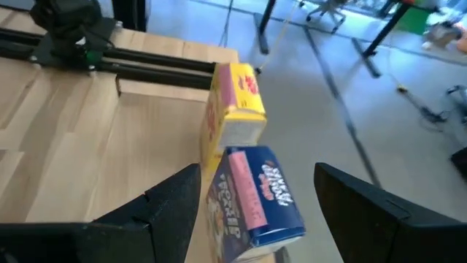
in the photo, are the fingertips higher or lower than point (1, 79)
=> lower
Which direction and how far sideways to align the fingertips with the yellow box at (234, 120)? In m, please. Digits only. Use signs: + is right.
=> -0.014
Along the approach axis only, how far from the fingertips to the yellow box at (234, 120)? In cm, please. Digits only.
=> 9.8
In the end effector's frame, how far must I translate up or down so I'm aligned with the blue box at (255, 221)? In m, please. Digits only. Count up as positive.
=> -0.048
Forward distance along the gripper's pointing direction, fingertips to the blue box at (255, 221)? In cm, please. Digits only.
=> 2.2
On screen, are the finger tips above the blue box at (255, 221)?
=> yes
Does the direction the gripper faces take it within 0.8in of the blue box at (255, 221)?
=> no
